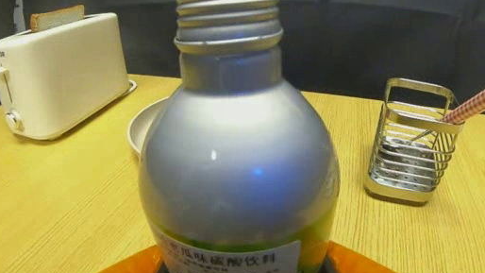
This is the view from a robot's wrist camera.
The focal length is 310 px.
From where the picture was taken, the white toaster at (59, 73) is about 14.2 in away.
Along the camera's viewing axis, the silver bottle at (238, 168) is 2.8 in out.
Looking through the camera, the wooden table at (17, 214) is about 9.6 in away.
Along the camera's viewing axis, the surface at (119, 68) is 19.2 in out.
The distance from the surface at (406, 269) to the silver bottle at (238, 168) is 7.5 in.
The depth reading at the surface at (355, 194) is 10.3 in.
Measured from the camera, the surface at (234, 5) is 2.7 in away.
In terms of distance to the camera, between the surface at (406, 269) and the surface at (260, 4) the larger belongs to the surface at (406, 269).
